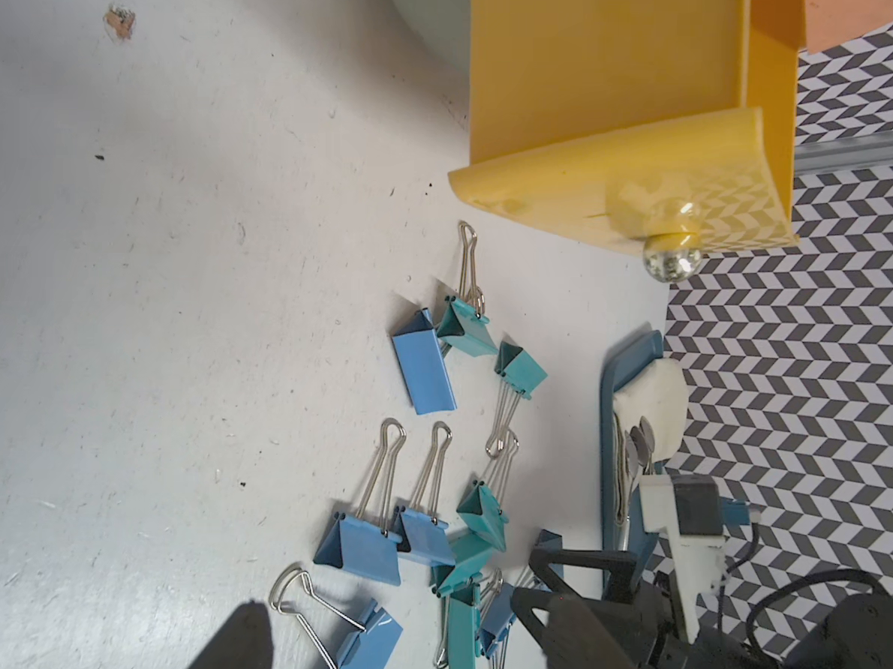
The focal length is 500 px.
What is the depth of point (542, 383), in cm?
45.3
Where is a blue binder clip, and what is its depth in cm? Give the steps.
Pixel: (359, 546)
Edges: (355, 575), (401, 426)
Span in pixels = √((401 - 355)² + (575 - 426)²) = 156 px
True span ≈ 8.2 cm
Distance from the camera = focal length · true span / span in pixels = 500 · 8.2 / 156 = 26.3 cm
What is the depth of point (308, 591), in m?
0.245
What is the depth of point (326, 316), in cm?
25.3
